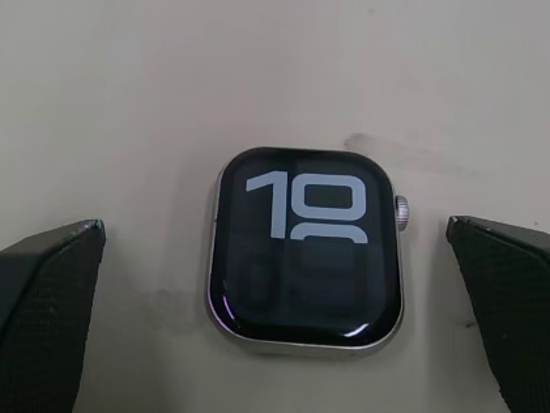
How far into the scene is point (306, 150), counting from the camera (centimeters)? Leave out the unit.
10.6
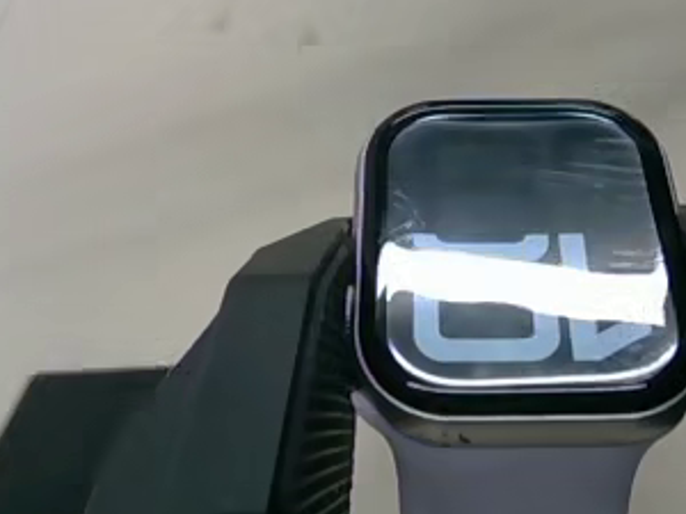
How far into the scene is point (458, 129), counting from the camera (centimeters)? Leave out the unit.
9.9
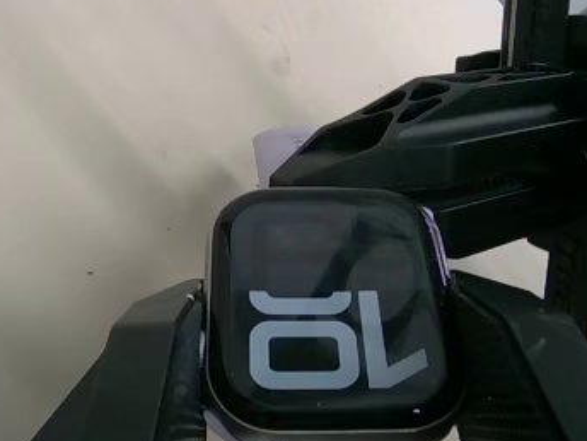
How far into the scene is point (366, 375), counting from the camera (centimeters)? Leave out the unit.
8.5
